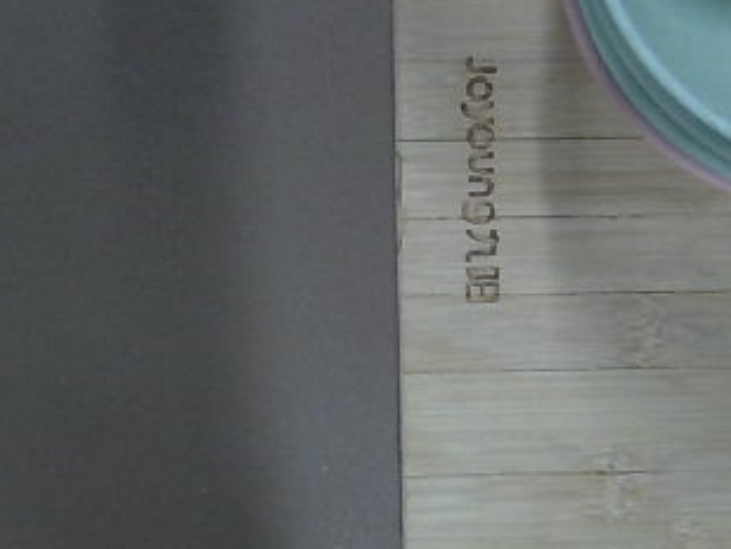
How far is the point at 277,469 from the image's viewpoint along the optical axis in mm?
336

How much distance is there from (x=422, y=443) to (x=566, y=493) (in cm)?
4.6

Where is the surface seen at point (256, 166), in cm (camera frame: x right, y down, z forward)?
(-3.3, -3.2, 32.8)

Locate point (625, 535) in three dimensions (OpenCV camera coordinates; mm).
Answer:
(78, 79, 328)

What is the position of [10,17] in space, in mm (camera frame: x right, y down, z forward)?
(-105, -76, 327)

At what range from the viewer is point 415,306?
1.064 ft

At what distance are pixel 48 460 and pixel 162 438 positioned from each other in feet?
0.12

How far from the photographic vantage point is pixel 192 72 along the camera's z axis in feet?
1.07

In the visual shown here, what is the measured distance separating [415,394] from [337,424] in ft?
0.09

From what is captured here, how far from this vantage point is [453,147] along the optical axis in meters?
0.32

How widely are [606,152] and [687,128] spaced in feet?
0.29

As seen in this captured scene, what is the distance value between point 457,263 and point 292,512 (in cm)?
9.2

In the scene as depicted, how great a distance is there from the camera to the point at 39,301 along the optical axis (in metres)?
0.33

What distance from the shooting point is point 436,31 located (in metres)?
0.32

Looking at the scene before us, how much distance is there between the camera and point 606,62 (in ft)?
0.80

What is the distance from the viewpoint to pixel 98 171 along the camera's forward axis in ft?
1.08

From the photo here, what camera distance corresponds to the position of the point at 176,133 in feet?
1.08

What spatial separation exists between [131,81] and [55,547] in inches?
5.68
